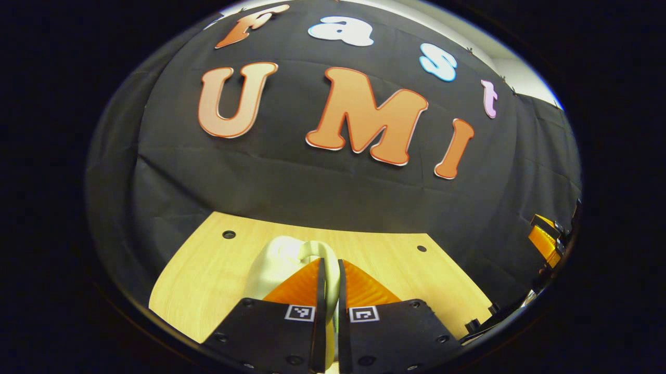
Camera distance of the wooden table near (x=208, y=270)?
Answer:
352 millimetres
Is it the spot at (x=358, y=213) or the spot at (x=392, y=271) that's farther from the camera?
Answer:
The spot at (x=358, y=213)
For my depth test, please say which of the spot at (x=252, y=117) and the spot at (x=364, y=218) is the farther object.
Answer:
The spot at (x=364, y=218)
